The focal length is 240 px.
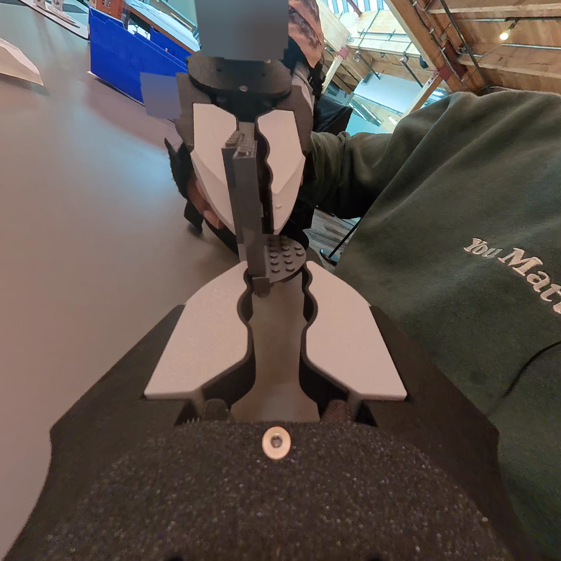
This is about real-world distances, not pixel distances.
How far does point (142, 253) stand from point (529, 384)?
31.8 centimetres

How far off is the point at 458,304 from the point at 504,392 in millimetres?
66

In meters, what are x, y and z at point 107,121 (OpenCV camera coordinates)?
(-0.270, -0.248, 0.367)

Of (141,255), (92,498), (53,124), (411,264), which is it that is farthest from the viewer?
(53,124)

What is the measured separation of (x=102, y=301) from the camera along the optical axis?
0.167 m

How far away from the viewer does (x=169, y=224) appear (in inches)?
10.57

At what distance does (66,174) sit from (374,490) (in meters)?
0.338

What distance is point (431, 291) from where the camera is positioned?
212 millimetres

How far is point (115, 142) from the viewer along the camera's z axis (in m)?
0.334

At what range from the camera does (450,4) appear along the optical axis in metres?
3.677

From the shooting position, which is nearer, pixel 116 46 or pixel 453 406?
pixel 453 406

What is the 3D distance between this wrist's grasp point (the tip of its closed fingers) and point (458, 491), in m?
0.116

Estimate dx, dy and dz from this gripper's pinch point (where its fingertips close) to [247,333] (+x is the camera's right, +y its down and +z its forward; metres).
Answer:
(-0.010, 0.027, -0.064)

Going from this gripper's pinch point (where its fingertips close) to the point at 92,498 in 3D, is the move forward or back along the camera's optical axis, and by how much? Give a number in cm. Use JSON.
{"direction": "back", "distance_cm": 10.3}

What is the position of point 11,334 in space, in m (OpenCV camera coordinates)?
(-0.148, 0.030, 0.129)

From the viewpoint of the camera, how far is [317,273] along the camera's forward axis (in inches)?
4.51

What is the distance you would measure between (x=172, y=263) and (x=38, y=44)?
0.609 m

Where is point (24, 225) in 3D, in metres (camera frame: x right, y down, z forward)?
(-0.192, -0.042, 0.177)

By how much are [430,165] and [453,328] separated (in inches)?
8.36

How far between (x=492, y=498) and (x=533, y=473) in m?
0.174

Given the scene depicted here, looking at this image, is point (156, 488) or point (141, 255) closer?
point (156, 488)

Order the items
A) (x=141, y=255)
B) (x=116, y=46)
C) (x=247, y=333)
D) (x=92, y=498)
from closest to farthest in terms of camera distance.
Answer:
(x=92, y=498)
(x=247, y=333)
(x=141, y=255)
(x=116, y=46)

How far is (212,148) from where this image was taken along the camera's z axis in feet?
0.455

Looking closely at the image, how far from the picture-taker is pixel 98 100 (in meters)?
0.407

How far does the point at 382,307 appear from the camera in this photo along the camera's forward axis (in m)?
0.234

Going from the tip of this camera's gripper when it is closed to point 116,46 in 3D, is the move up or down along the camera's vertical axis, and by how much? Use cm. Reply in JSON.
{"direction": "up", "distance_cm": 44.5}

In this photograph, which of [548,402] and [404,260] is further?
[404,260]
